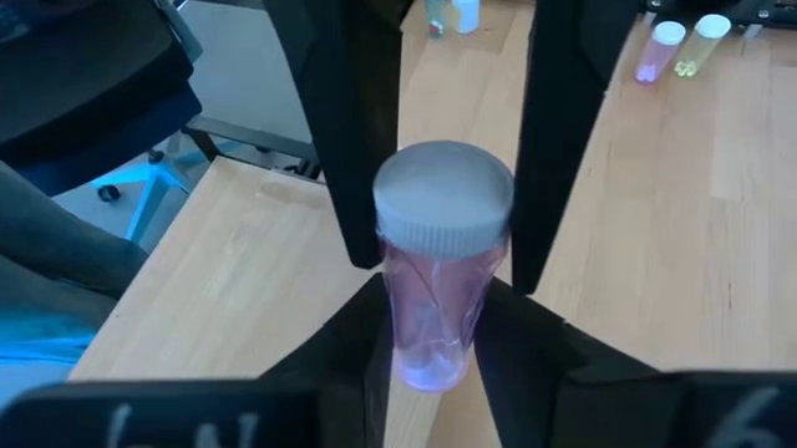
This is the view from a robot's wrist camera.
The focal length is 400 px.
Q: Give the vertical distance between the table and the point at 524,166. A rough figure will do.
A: 30 cm
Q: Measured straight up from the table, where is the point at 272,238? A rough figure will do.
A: 14 cm
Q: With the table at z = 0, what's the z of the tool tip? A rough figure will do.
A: 25 cm
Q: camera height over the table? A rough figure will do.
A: 36 cm
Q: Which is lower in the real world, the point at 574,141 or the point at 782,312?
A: the point at 782,312
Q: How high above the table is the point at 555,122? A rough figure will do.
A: 31 cm
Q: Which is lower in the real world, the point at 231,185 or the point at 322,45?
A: the point at 231,185
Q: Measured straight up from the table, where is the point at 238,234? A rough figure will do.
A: 14 cm
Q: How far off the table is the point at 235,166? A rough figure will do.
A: 14 cm
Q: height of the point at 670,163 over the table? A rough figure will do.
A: 0 cm
